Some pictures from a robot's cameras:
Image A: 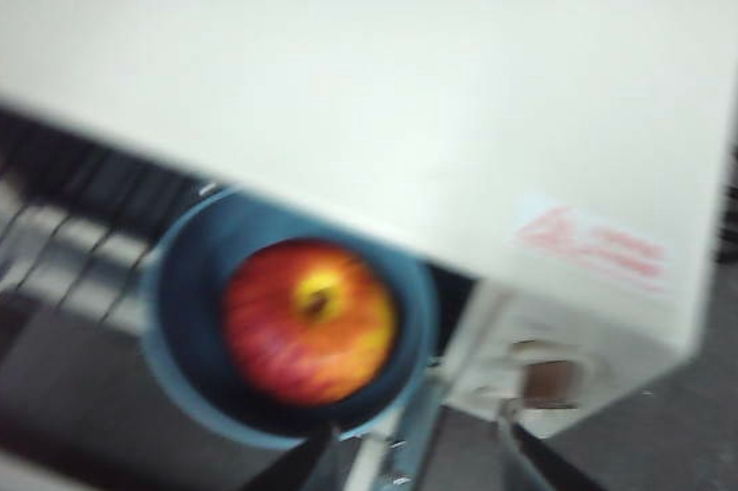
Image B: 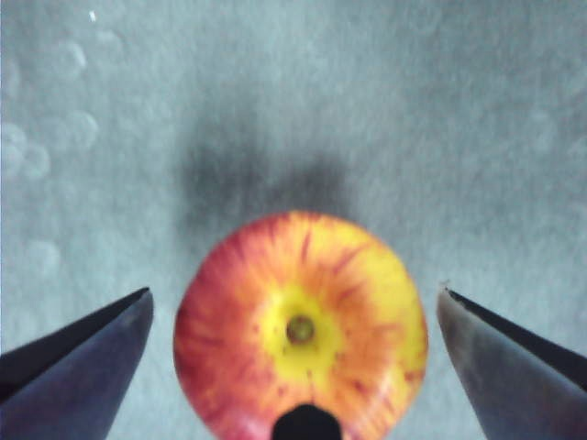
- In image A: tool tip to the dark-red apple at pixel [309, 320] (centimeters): 12
